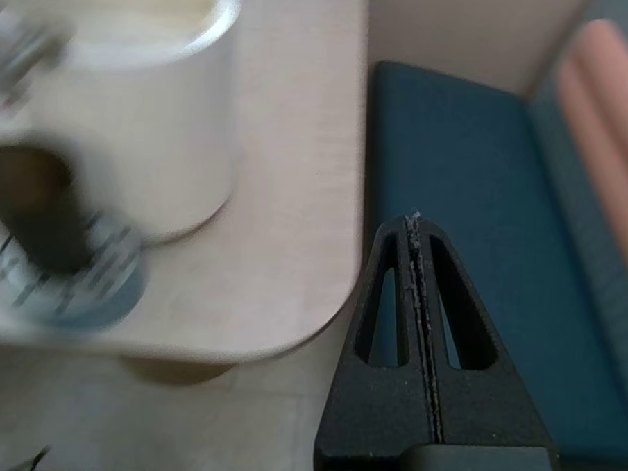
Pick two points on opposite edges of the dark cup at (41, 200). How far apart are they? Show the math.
Actual size: about 6.1 cm
Edge pixels: (7, 228), (72, 176)
Size in the image = sqrt((72 - 7)^2 + (228 - 176)^2) = 83 px
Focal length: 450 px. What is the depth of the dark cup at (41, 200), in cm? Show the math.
Depth = focal length * actual size / size in the image = 450 * 6.1 / 83 = 33.1 cm
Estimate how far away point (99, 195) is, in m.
0.440
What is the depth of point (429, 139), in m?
1.248
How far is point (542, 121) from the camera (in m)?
1.351
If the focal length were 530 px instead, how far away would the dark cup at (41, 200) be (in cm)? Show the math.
Depth = focal length * actual size / size in the image = 530 * 6.1 / 83 = 39.0 cm
